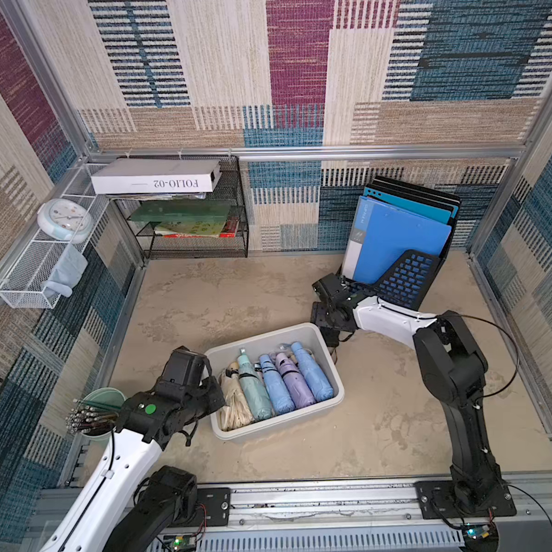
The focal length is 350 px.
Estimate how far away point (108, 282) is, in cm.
107.8
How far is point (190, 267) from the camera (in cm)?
120.0
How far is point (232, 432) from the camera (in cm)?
71.7
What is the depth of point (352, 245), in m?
1.01
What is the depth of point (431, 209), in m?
0.90
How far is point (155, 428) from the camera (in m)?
0.50
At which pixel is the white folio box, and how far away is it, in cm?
(152, 181), 80.1 cm
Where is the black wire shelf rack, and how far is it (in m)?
(213, 223), 1.043 m
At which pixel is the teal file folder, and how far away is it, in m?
(368, 191), 0.960 m
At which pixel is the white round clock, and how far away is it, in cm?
(70, 220), 76.9 cm
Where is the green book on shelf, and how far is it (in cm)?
(166, 215), 95.0 cm
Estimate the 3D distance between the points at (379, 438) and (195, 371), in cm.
49.4
